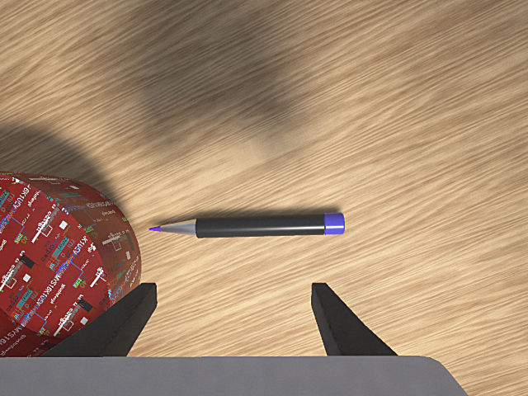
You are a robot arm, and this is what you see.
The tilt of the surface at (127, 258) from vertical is 10°.
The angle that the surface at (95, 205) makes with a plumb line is 10°.
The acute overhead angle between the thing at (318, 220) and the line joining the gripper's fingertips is 3°.
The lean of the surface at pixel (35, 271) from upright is 90°.
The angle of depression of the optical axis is 79°.
